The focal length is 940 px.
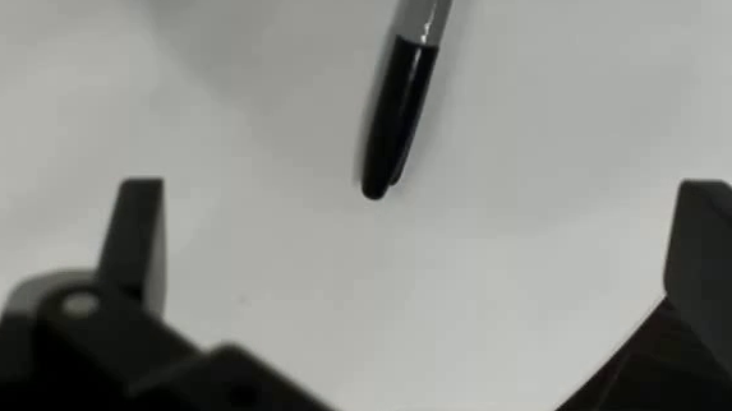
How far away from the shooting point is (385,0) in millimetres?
270

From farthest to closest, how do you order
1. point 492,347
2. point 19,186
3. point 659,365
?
1. point 659,365
2. point 492,347
3. point 19,186

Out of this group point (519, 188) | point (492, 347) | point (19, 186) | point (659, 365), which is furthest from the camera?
point (659, 365)

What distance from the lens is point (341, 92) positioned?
281 millimetres

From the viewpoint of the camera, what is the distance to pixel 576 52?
28.5 centimetres

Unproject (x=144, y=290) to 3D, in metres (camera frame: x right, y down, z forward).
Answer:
(-0.030, 0.012, 0.126)

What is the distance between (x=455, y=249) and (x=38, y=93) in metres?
0.140

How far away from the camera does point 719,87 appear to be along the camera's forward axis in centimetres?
29.6

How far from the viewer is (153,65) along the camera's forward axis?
10.63 inches

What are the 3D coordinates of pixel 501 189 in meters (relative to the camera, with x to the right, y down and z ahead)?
(0.041, -0.006, 0.302)

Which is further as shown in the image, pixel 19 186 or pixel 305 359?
pixel 305 359

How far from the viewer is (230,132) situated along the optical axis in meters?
0.282

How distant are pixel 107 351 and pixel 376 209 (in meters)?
0.197

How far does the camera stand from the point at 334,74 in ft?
0.914

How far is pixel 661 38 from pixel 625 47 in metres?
0.011

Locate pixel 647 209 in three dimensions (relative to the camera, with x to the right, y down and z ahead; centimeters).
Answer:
(8.7, 0.0, 31.2)

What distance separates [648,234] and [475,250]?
0.055 m

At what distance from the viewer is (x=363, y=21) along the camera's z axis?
27.2 cm

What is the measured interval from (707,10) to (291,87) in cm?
12.3

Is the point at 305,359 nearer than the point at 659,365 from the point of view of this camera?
Yes

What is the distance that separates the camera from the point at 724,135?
0.997 feet

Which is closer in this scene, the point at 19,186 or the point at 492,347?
the point at 19,186

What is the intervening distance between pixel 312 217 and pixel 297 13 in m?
0.067
